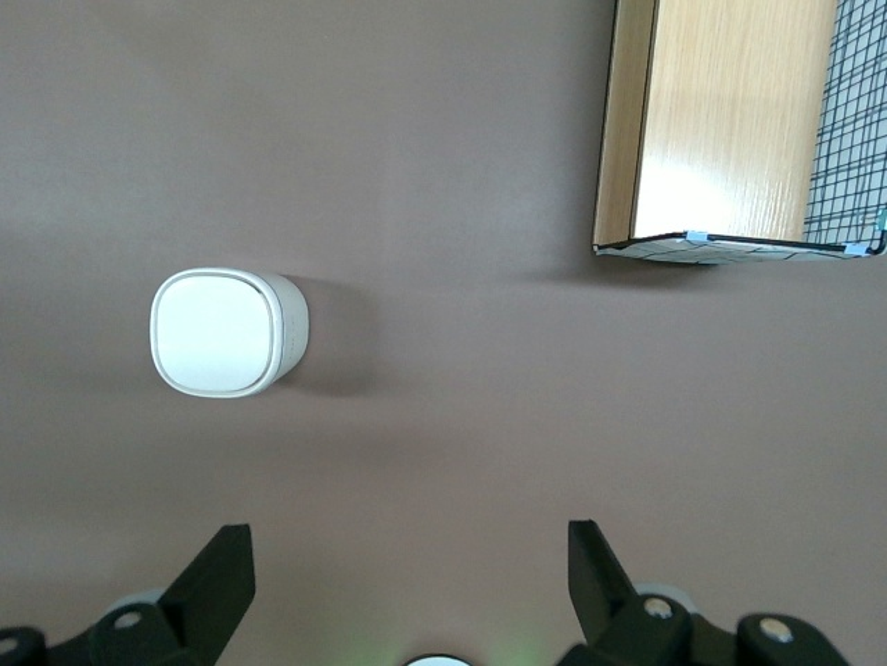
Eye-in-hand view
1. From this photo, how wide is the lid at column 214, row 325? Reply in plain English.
The breadth of the lid at column 214, row 325 is about 4.7 inches.
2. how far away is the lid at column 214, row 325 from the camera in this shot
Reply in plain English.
The distance between the lens and the lid at column 214, row 325 is 20.6 inches.
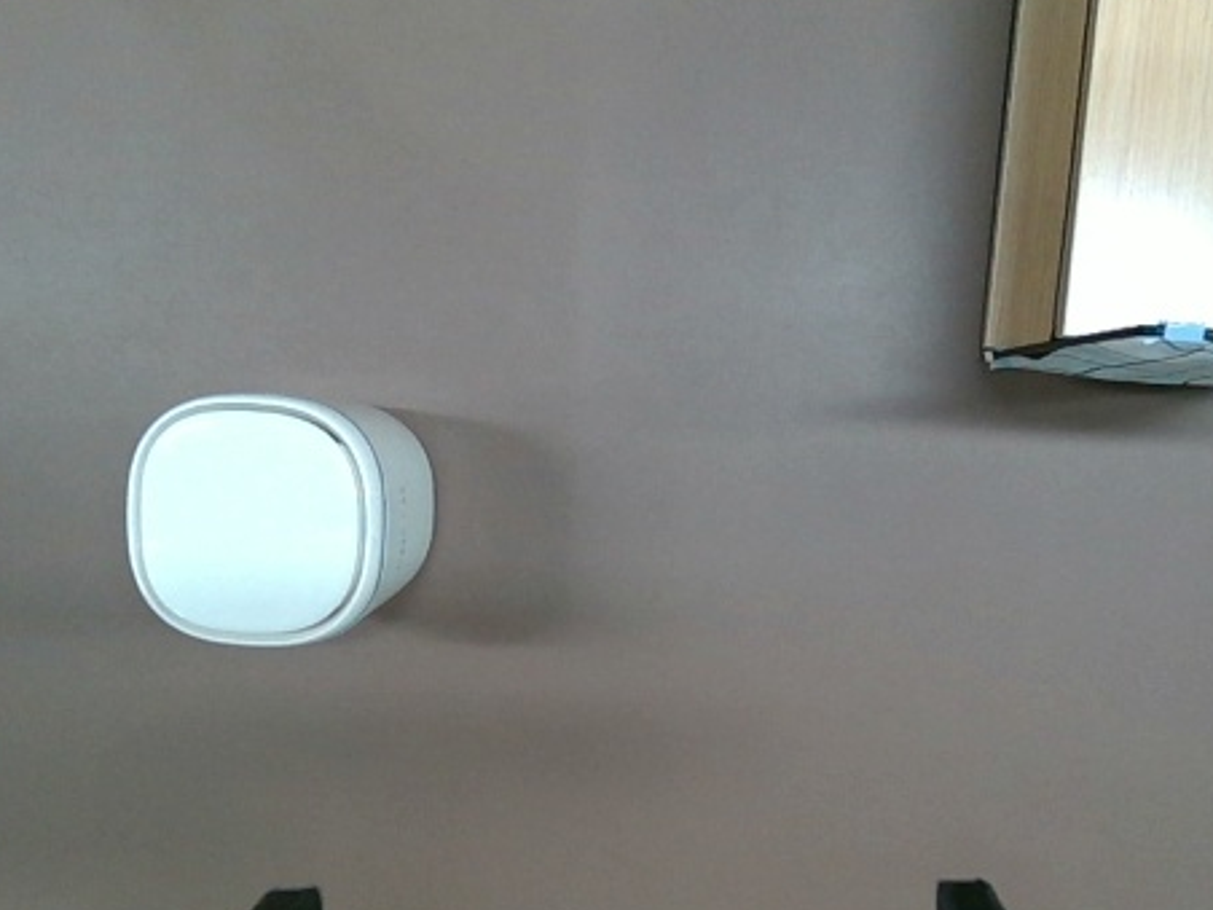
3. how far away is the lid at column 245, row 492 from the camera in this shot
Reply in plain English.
The distance between the lens and the lid at column 245, row 492 is 20.6 inches.
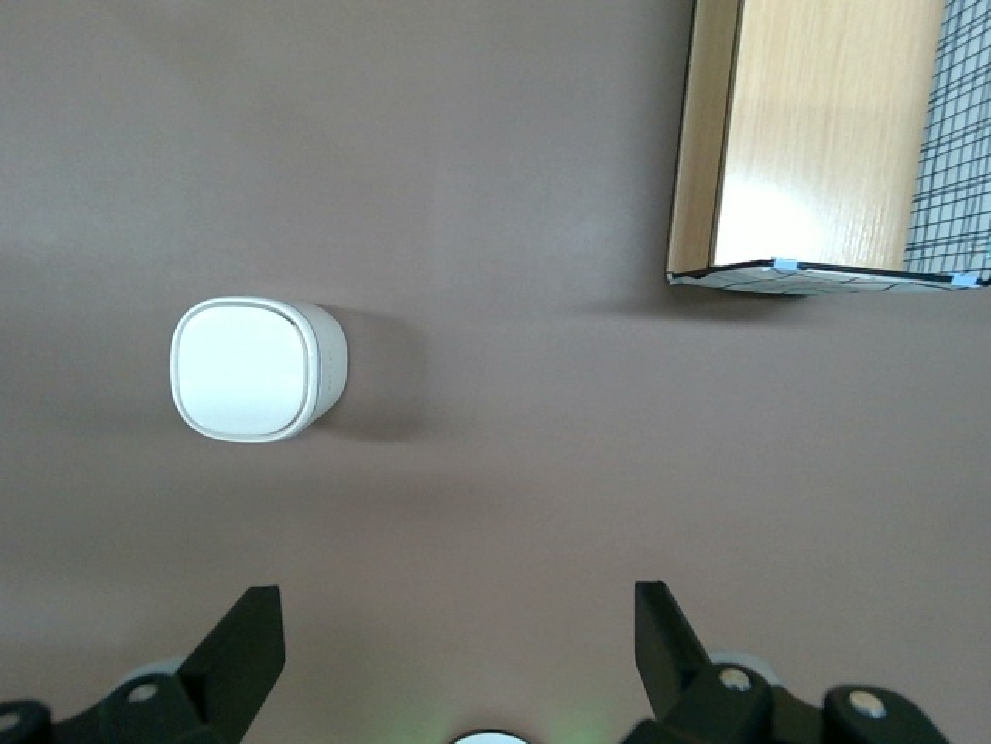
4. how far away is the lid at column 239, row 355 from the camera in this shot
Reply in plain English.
The distance between the lens and the lid at column 239, row 355 is 20.6 inches.
